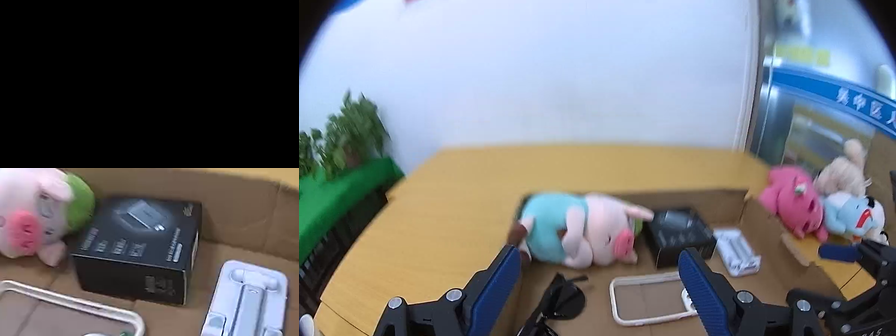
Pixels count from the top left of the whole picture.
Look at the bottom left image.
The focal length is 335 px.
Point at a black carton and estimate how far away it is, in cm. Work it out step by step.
Pixel: (139, 247)
Endpoints: (76, 237), (195, 255)
Size in pixels = √((195 − 76)² + (255 − 237)²) = 120 px
Physical size ≈ 10.5 cm
Depth = focal length × physical size ÷ size in pixels = 335 × 10.5 ÷ 120 = 29.3 cm
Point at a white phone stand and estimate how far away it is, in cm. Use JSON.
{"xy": [245, 320], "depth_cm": 24.7}
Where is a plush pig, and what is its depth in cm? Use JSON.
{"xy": [7, 207], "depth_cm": 29.3}
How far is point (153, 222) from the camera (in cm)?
30.0
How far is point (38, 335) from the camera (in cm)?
27.4
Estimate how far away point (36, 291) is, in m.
0.300
